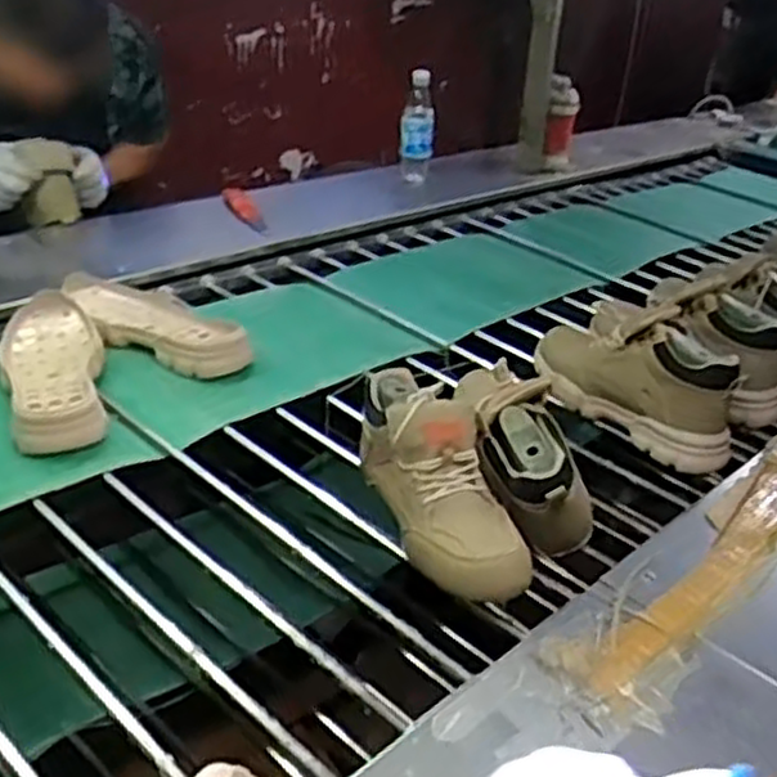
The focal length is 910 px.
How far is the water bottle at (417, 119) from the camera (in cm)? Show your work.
Edge pixels: (418, 68), (415, 183)
Real span ≈ 21.8 cm
Span in the image = sqrt((418 - 415)^2 + (183 - 68)^2) = 115 px
Depth = focal length * real span / span in the image = 910 * 21.8 / 115 = 172.5 cm
